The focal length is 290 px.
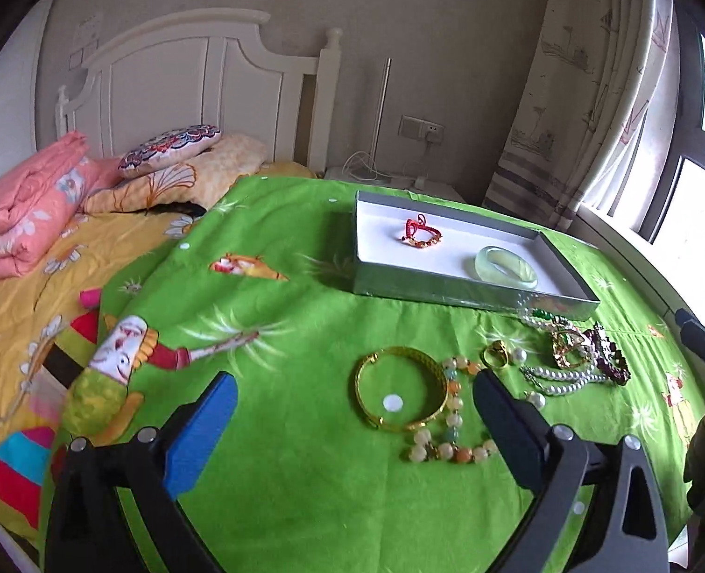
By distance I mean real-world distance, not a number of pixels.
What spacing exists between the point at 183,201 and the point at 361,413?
0.739 m

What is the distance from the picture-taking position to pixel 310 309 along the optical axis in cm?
21.6

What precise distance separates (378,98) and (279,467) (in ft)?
3.715

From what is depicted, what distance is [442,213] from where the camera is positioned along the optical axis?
1.208 feet

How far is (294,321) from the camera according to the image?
0.204m

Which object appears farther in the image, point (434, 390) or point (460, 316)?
point (460, 316)

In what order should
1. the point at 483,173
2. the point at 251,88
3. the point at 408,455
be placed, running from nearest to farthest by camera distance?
1. the point at 408,455
2. the point at 251,88
3. the point at 483,173

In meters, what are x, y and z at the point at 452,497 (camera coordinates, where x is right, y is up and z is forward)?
(0.054, -0.114, 0.119)

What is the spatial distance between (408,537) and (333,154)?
1.150 m

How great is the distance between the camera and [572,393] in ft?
0.588

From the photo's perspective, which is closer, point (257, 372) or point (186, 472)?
point (186, 472)

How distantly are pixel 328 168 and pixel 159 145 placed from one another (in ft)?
2.125

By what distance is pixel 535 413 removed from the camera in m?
0.072

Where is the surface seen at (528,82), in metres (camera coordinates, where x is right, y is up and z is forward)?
(0.598, 0.706, 0.661)

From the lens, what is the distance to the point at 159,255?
471mm

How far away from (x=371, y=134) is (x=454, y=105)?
0.355 meters

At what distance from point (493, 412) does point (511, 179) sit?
930 millimetres

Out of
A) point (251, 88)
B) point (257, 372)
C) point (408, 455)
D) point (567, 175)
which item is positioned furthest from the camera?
point (251, 88)

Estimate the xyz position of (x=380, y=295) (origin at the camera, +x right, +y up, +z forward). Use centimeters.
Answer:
(2.3, -0.8, 23.8)

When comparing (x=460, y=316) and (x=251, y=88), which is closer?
(x=460, y=316)

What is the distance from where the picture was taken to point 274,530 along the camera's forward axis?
0.096 meters

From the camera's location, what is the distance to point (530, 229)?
374 mm

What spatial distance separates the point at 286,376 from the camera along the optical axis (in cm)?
16.8
